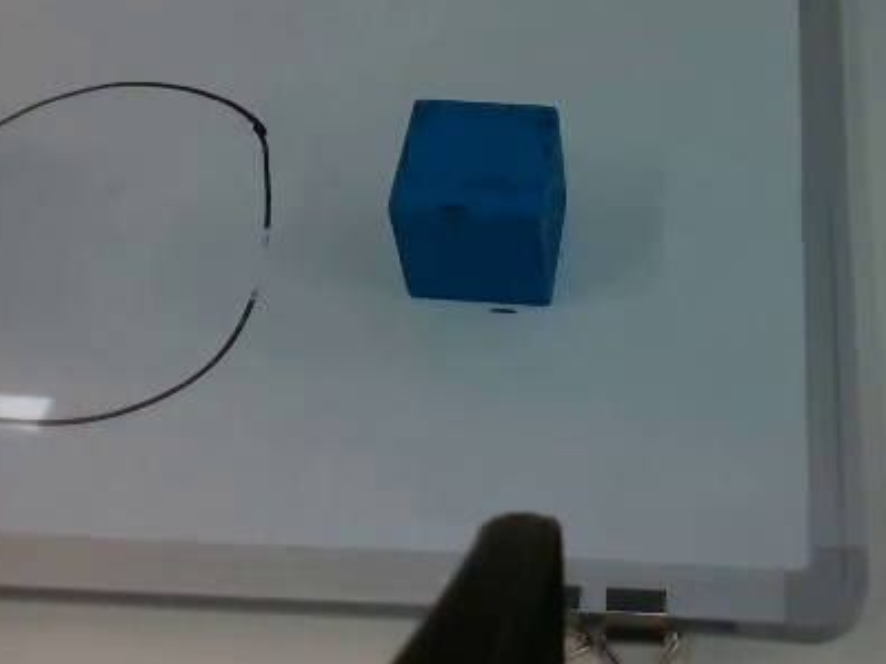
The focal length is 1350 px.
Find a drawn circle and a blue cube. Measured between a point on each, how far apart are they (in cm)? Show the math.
Drawn circle: pixel (94, 234), depth ≈ 49.1 cm
Blue cube: pixel (478, 189), depth ≈ 42.8 cm
Offset across the image ≈ 14.5 cm
Depth offset = 49.1 - 42.8 = 6.3 cm
Straight-line distance = √(offset across the image² + depth offset²) = √(14.5² + 6.3²) = 15.8 cm
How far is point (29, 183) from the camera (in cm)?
50.9
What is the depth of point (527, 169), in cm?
43.3
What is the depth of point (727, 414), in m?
0.43
